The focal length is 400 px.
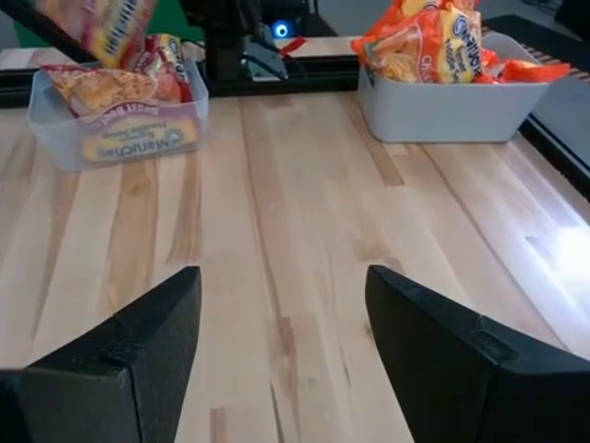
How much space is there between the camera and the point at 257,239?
37.2cm

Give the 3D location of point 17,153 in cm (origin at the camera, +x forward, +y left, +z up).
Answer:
(42.9, 31.9, 7.9)

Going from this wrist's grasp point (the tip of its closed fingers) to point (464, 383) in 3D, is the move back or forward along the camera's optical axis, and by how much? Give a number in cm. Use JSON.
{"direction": "back", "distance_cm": 4.1}

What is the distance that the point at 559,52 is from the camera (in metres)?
2.703

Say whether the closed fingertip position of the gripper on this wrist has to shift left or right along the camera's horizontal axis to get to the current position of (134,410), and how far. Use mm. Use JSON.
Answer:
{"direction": "left", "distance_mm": 24}

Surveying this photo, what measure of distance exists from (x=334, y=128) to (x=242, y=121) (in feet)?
0.382

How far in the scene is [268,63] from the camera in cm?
54.7

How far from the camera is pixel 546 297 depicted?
35.8cm

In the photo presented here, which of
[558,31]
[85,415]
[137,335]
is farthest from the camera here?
[558,31]

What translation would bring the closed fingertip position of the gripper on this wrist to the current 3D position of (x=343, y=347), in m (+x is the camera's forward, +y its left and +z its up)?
(0.197, -0.036, -0.077)

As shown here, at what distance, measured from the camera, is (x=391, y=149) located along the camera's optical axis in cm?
48.6

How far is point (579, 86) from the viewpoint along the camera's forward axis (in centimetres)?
240.5

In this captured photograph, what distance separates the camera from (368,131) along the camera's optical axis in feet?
1.671

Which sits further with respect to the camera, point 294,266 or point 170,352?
point 294,266

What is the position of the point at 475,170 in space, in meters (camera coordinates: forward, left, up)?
(0.469, -0.200, 0.057)

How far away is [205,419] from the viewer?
261 mm

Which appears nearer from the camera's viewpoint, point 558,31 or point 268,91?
point 268,91

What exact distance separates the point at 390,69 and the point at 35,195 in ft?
1.284

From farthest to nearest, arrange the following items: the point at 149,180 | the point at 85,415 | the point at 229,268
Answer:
the point at 149,180, the point at 229,268, the point at 85,415

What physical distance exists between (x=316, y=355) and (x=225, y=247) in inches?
4.92

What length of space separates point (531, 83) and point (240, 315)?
0.394 metres

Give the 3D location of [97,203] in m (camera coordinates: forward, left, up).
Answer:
(0.385, 0.199, 0.018)

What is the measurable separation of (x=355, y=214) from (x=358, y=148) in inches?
4.42

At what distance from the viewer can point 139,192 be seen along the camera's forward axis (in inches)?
15.82

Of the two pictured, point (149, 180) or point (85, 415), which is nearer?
point (85, 415)

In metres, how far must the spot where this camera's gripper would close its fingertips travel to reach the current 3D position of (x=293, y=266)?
0.246

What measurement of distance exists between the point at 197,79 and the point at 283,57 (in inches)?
6.92
